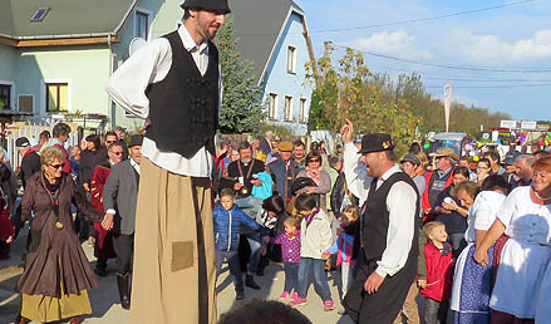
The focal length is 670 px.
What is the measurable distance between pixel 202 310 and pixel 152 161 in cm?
86

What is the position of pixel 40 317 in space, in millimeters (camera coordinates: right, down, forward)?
(-2511, 1658, 6907)

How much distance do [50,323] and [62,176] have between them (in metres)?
1.66

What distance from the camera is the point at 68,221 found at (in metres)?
7.36

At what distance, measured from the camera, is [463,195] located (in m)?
8.17

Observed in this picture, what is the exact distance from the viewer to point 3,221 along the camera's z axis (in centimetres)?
654

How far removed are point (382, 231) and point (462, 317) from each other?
2.04 m

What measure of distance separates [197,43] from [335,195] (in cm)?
821

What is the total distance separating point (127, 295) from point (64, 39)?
61.6 feet

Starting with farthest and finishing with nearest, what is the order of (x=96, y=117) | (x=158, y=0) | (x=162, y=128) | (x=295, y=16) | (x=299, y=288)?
(x=295, y=16), (x=158, y=0), (x=96, y=117), (x=299, y=288), (x=162, y=128)

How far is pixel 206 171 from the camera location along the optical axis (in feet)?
11.5

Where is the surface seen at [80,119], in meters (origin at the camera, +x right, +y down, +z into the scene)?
(-6.74, -1.47, 22.93)

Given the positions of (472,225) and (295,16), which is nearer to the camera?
(472,225)

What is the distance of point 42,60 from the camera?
84.3ft

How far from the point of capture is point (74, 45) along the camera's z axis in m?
25.2

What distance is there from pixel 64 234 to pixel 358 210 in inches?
133

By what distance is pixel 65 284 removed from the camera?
279 inches

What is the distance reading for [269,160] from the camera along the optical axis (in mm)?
13260

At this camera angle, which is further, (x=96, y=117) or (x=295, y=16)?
(x=295, y=16)

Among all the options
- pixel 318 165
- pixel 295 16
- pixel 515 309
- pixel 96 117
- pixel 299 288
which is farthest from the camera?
pixel 295 16

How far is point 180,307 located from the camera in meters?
3.34

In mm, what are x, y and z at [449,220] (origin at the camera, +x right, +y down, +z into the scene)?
(2039, 699, 8210)

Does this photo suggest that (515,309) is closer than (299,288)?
Yes
